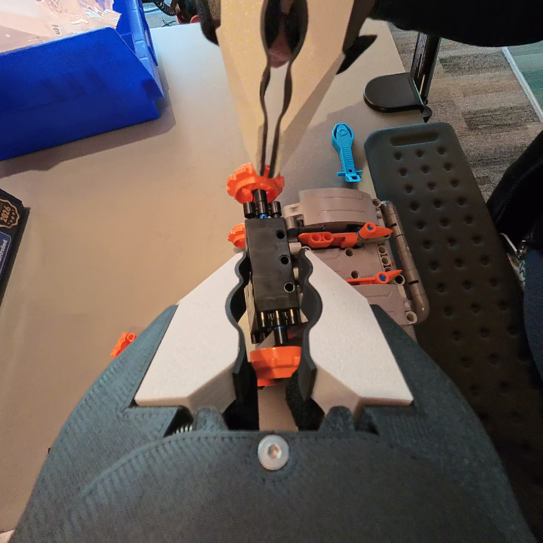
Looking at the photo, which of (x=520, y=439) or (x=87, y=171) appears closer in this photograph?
(x=520, y=439)

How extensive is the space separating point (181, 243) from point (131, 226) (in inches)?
2.50

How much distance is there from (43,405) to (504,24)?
0.521 metres

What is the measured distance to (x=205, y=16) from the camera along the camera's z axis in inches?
4.92

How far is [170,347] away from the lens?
0.249 ft

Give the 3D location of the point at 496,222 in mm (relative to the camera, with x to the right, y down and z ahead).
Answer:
(224, -48, 248)

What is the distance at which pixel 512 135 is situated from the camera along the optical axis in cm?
151.1

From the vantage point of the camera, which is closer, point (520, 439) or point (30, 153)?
point (520, 439)

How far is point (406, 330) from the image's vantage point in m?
0.231

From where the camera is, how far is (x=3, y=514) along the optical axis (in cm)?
20.3

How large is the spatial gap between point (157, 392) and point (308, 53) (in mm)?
151

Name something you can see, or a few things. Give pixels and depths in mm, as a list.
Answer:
- beige table (106, 238): 284 mm
- black block (268, 254): 142 mm
- blue bin (58, 86): 273 mm
- orange hub (274, 361): 122 mm

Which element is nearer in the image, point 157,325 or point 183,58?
point 157,325

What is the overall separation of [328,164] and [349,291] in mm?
246

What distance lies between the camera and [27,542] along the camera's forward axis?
41mm

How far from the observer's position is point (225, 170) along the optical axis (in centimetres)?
30.6

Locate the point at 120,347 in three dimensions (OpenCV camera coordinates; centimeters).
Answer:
(-13.9, 7.1, 23.0)

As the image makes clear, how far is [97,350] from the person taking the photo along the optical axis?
0.799 feet
